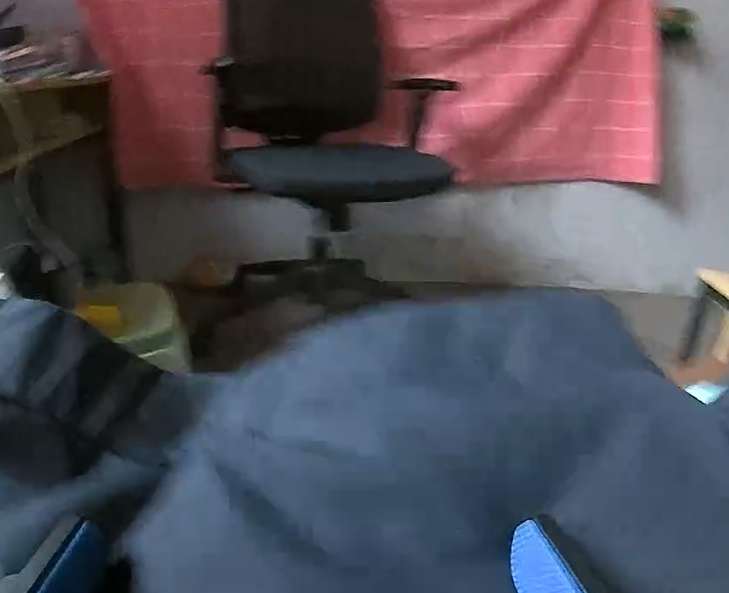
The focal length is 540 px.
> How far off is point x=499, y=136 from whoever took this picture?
It's roughly 1662mm from the lens.
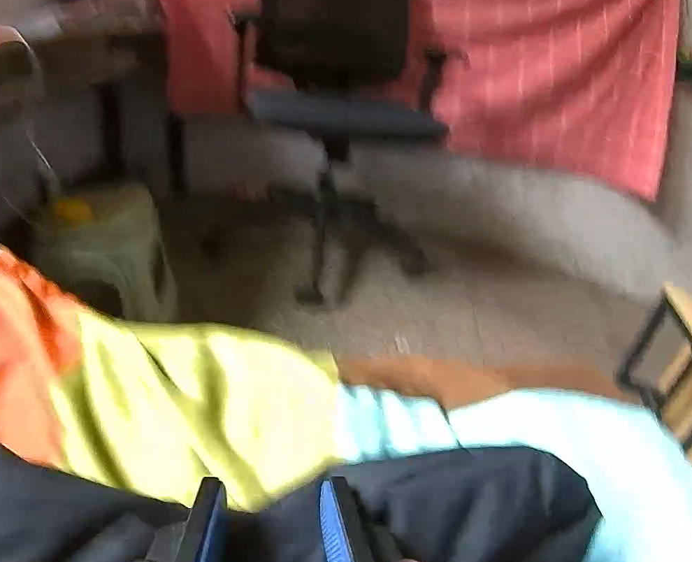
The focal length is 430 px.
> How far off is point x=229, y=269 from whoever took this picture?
It's roughly 1209mm from the lens.
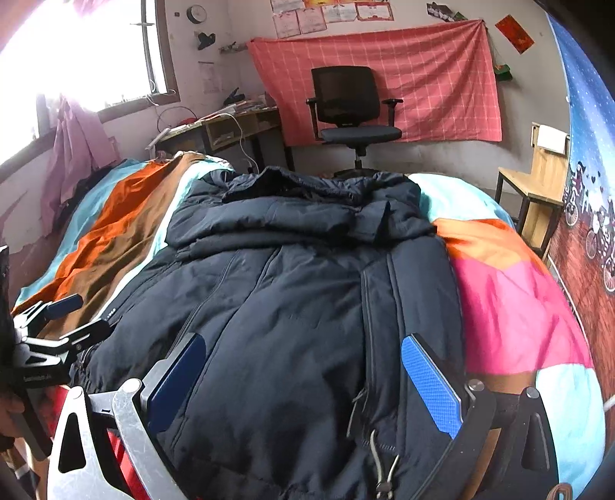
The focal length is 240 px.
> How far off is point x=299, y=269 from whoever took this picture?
It's roughly 269mm from the lens.
